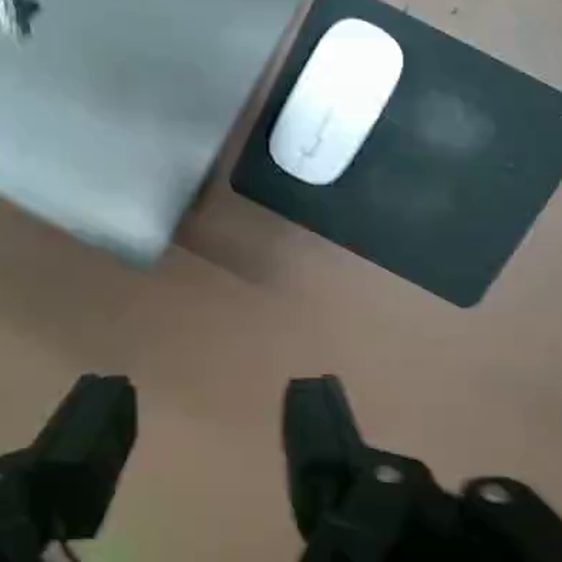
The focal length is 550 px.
Prompt: Work out how long the white mouse is. Report lengths in millimeters.
Response: 112 mm

Prompt: Tell me the width of the white mouse in the real world. Report lengths in millimeters.
Response: 57 mm

Prompt: Give me the depth of the white mouse. Report lengths in millimeters.
Response: 360 mm

